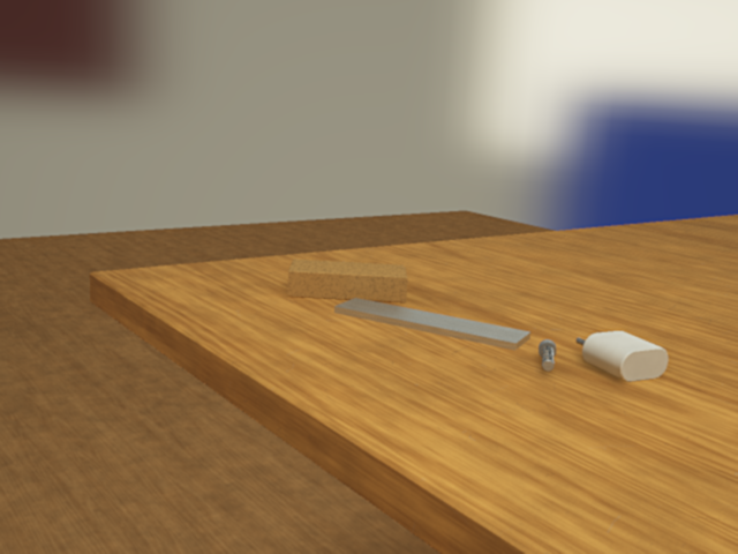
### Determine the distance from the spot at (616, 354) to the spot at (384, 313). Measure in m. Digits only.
0.187

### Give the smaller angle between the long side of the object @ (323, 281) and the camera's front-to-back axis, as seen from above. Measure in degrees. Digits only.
89

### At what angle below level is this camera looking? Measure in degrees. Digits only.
13

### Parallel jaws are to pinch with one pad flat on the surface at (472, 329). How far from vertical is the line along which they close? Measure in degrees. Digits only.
2

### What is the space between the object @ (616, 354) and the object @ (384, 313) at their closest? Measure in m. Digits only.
0.039

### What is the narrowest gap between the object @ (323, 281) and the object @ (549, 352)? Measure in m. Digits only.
0.152

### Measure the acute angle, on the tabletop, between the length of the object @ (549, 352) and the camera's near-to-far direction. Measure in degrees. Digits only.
10

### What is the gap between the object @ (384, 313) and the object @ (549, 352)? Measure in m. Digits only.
0.017

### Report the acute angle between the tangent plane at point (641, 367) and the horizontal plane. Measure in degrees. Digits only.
90

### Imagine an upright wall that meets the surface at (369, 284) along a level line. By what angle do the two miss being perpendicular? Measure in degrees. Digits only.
90

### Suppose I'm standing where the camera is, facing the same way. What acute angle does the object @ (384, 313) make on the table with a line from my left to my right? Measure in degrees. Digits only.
29

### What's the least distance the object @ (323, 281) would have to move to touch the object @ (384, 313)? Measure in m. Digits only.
0.012

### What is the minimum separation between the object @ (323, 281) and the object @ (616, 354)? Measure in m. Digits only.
0.166

